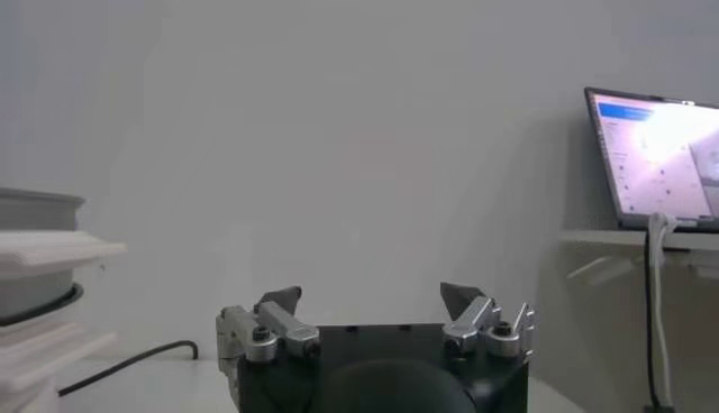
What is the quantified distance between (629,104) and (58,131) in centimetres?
93.1

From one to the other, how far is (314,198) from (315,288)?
0.143 meters

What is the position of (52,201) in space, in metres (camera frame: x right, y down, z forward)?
(-0.197, -0.007, 0.233)

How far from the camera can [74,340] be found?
0.220 meters

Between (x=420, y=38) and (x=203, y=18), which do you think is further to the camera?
(x=420, y=38)

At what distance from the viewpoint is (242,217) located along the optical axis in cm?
56.7

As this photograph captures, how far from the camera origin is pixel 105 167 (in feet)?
1.741

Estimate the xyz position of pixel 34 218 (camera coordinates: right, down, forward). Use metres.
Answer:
(-0.196, 0.003, 0.219)

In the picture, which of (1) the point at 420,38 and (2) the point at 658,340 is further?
(1) the point at 420,38

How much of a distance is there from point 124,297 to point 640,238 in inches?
27.72

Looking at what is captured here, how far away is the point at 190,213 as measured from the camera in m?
0.553

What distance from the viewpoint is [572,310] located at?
0.644 metres

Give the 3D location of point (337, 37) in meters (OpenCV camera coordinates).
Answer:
(-0.040, -0.287, 0.604)

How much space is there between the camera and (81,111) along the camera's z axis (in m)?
0.524

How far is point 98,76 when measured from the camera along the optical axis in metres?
0.528

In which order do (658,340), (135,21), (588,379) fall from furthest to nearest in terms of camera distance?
(588,379)
(135,21)
(658,340)

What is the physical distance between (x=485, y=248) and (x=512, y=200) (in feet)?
0.328

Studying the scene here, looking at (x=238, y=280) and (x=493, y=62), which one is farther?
(x=493, y=62)

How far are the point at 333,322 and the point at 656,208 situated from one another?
0.543 m

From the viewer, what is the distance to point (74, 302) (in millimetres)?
257

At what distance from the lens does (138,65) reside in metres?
0.540

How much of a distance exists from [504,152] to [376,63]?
0.271 meters

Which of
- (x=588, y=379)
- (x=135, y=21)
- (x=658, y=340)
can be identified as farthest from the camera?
(x=588, y=379)
